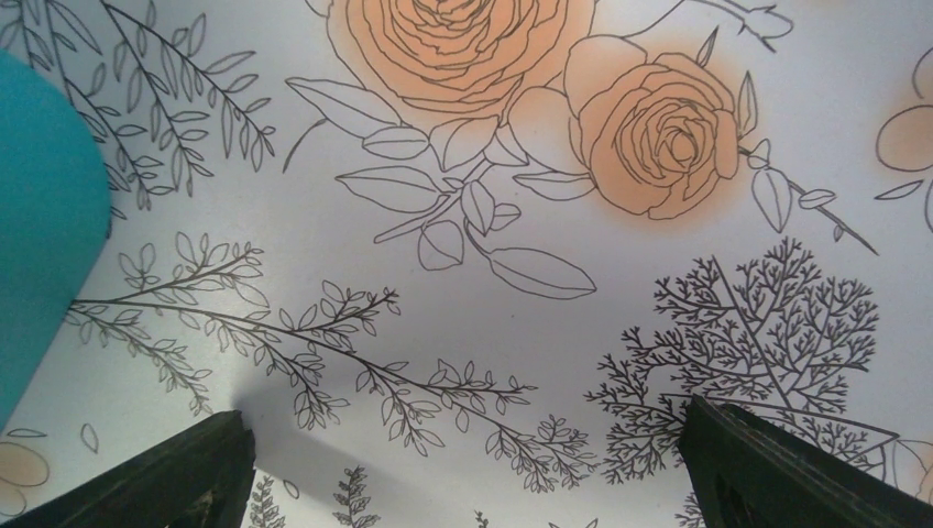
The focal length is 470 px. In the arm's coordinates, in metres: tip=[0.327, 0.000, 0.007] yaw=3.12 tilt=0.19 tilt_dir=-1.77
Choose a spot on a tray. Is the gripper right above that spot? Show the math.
Tray: at (43, 220)
Going straight down, the gripper lands at: (478, 433)
Error right in the picture ≈ -0.076 m
Error up in the picture ≈ 0.045 m
Picture right, in the arm's axes = (cos(yaw), sin(yaw)) = (cos(3.12), sin(3.12)) = (-1.000, 0.022)
Picture up, in the arm's axes = (-sin(yaw), cos(yaw)) = (-0.022, -1.000)
Move = error right × picture right + error up × picture up = -0.076 × (-1.000, 0.022) + 0.045 × (-0.022, -1.000) = (0.075, -0.047) m
Goal = tip + move = (0.327, 0.000) + (0.075, -0.047) = (0.402, -0.047) m
Distance to move = √(0.075² + (-0.047)²) = 0.089 m
Lined up (within 0.02 m)? 0.089 ≥ 0.02, so no
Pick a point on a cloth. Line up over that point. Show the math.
Cloth: at (462, 286)
Going straight down, the gripper lands at: (478, 433)
Error right in the picture ≈ -0.002 m
Error up in the picture ≈ 0.031 m
Picture right, in the arm's axes = (cos(yaw), sin(yaw)) = (cos(3.12), sin(3.12)) = (-1.000, 0.022)
Picture up, in the arm's axes = (-sin(yaw), cos(yaw)) = (-0.022, -1.000)
Move = error right × picture right + error up × picture up = -0.002 × (-1.000, 0.022) + 0.031 × (-0.022, -1.000) = (0.001, -0.031) m
Goal = tip + move = (0.327, 0.000) + (0.001, -0.031) = (0.328, -0.031) m
Distance to move = √(0.001² + (-0.031)²) = 0.031 m
Lined up already (within 0.02 m)? 0.031 ≥ 0.02, so no
